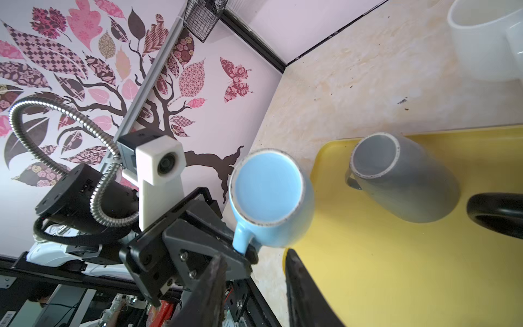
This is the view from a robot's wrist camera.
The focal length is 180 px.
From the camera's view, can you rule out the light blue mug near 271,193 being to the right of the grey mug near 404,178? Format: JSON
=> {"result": "yes"}
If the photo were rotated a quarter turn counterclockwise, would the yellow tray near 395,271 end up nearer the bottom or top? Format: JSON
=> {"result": "top"}
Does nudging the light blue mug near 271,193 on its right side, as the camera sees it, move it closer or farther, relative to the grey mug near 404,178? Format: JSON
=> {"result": "farther"}
